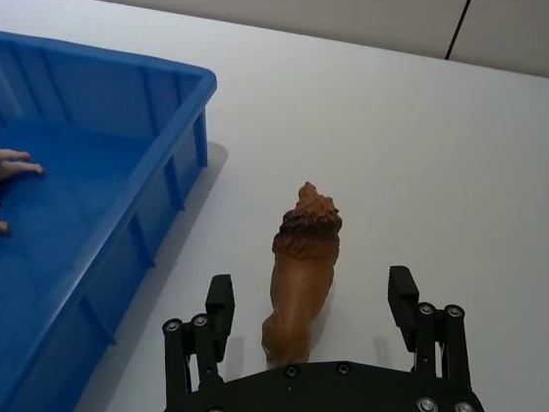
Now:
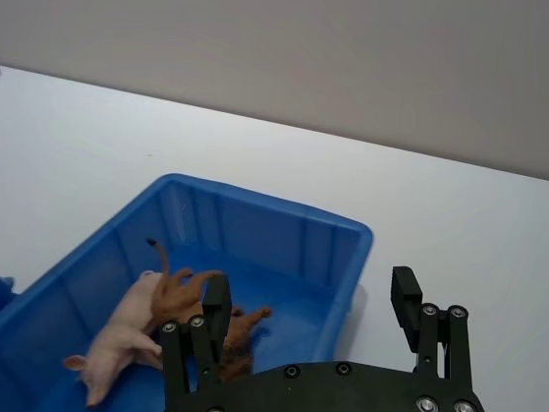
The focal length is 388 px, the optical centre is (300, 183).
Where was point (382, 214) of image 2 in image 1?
[250, 85]
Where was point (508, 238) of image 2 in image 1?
[370, 100]
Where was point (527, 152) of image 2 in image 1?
[396, 25]
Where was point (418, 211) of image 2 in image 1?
[287, 81]
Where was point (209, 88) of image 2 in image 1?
out of view
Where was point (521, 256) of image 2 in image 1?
[381, 113]
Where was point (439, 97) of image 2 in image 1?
out of view
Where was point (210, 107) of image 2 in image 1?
out of view
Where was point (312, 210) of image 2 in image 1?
[151, 59]
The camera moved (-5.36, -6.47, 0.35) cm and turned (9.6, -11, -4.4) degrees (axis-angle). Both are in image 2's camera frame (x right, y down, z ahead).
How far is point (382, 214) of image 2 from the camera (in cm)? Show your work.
Same point in image 1: (250, 85)
Lens distortion: small
With the camera's turn undone = (250, 85) rotated by (-9.6, 11, 4.4) degrees = (330, 152)
Shift in y = 152 − 214 = -62 px
Pixels from centre = 152 − 183 = -31 px
Depth = (focal length × move down − pixels from centre × move ahead) / shift = (388 × (-6.47) − (-31) × 0.35) / (-62) = (-2510.36 − (-10.85)) / (-62) = -2499.51 / (-62) = 40.3 cm
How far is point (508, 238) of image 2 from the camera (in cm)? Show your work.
Same point in image 1: (370, 100)
Lens distortion: small
With the camera's turn undone = (370, 100) rotated by (-9.6, 11, 4.4) degrees = (452, 172)
Shift in y = 172 − 238 = -66 px
Pixels from centre = 172 − 183 = -11 px
Depth = (focal length × move down − pixels from centre × move ahead) / shift = (388 × (-6.47) − (-11) × 0.35) / (-66) = (-2510.36 − (-3.85)) / (-66) = -2506.51 / (-66) = 38.0 cm
